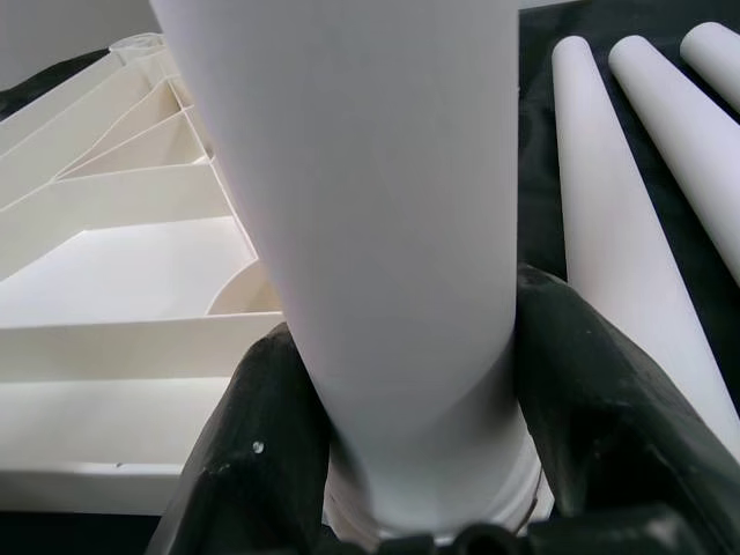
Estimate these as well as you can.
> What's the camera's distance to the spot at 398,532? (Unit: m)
0.083 m
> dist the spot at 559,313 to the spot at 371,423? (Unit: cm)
3.2 cm
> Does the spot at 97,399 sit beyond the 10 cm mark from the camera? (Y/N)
Y
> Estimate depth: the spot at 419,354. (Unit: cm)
6.2 cm
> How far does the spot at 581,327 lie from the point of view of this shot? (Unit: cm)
6.5 cm
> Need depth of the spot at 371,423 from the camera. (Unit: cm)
7.0 cm
